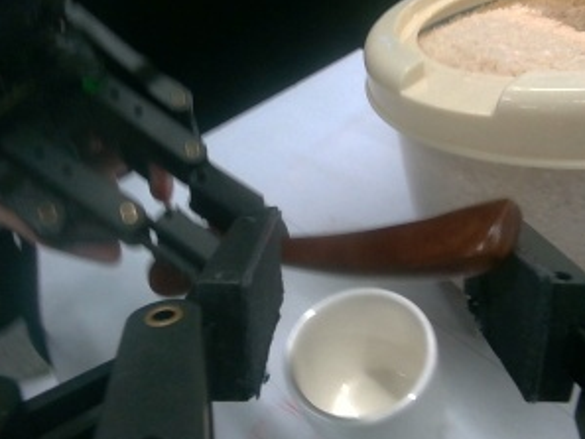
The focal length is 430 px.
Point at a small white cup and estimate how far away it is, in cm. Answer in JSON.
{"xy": [361, 355], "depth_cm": 22.1}
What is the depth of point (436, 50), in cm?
19.3
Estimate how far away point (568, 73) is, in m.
0.14
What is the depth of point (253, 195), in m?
0.15
